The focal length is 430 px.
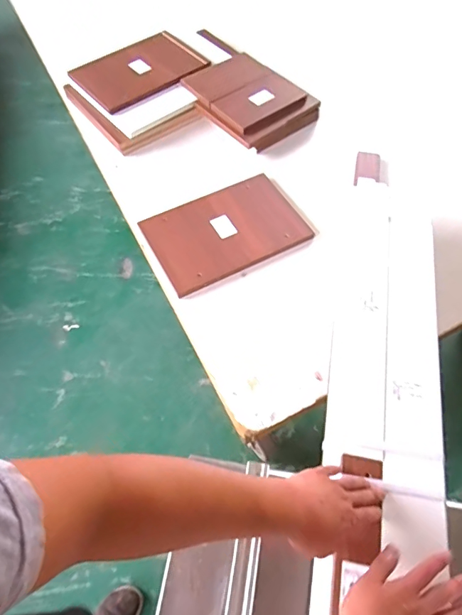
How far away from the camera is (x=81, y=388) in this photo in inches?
59.48

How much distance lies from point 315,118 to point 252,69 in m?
0.23

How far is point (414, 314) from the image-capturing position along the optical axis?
758mm

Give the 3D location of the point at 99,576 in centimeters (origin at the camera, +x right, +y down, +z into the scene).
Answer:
(-38.2, 77.9, 124.0)

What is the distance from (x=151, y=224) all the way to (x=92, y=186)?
46.36 inches

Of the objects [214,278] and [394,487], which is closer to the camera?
[394,487]

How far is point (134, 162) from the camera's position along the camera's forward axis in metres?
1.14

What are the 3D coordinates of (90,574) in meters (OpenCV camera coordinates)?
(-0.404, 0.771, 1.234)

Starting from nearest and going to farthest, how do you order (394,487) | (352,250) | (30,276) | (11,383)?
(394,487), (352,250), (11,383), (30,276)

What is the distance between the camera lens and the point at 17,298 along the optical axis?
169.2 cm

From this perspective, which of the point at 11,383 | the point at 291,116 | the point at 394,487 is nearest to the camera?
the point at 394,487

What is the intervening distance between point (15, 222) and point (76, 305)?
0.57 meters

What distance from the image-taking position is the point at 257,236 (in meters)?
0.98

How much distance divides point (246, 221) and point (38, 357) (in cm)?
103.5

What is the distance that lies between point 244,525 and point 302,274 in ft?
1.99

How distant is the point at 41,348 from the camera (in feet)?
5.25

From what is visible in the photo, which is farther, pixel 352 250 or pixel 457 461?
pixel 457 461

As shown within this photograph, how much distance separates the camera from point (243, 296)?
920mm

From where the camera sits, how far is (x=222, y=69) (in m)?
1.24

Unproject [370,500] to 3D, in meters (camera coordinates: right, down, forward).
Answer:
(0.189, 0.261, 0.580)

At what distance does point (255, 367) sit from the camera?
0.84 m

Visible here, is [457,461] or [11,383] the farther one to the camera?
[11,383]

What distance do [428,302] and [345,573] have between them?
0.47 metres
